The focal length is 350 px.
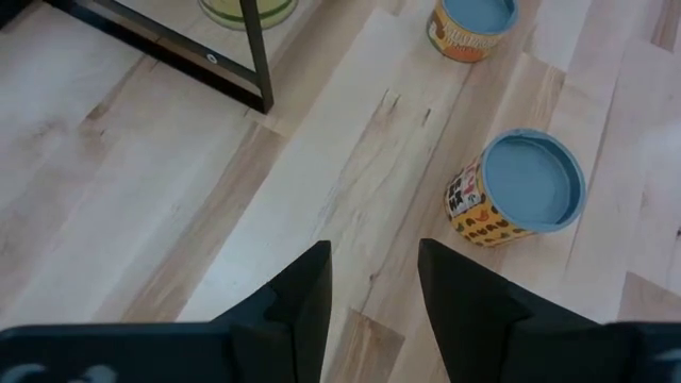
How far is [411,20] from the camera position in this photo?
0.299 m

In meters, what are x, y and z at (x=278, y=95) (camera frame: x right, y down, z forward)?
(-0.050, -0.076, 0.262)

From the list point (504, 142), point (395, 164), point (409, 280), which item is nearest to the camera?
point (504, 142)

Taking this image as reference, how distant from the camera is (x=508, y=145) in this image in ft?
0.688

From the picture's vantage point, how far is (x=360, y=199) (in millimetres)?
244

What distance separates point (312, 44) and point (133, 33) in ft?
0.451

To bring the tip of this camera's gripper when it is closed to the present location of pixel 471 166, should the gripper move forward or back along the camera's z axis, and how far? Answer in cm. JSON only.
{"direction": "forward", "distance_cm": 10.5}

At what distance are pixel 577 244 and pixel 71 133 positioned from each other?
369 millimetres

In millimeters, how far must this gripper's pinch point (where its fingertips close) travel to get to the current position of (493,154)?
132

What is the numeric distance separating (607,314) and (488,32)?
0.728 ft

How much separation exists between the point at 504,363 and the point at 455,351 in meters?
0.021

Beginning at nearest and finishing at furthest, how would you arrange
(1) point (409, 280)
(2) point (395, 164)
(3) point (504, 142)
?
(3) point (504, 142)
(1) point (409, 280)
(2) point (395, 164)

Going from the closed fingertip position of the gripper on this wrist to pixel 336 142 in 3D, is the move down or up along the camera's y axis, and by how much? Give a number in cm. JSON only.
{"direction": "up", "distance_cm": 5.8}

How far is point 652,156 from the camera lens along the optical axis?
0.284m

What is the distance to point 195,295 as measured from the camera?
0.700ft

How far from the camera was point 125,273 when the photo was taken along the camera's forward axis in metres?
0.212

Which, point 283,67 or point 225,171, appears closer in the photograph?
point 225,171

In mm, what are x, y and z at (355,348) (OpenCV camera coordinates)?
(7, 96, 214)

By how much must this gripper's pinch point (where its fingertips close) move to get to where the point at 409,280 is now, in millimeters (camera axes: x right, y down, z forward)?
(34, 38, 121)

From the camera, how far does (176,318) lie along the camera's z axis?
20.8 cm

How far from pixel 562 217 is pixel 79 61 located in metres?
0.346

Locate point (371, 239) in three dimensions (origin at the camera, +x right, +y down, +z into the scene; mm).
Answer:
(19, 31, 236)

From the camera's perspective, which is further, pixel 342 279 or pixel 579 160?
pixel 579 160

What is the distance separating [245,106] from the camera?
0.840 ft

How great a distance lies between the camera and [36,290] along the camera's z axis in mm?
204

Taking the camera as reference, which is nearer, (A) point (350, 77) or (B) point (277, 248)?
(B) point (277, 248)

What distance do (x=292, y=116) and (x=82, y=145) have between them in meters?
0.144
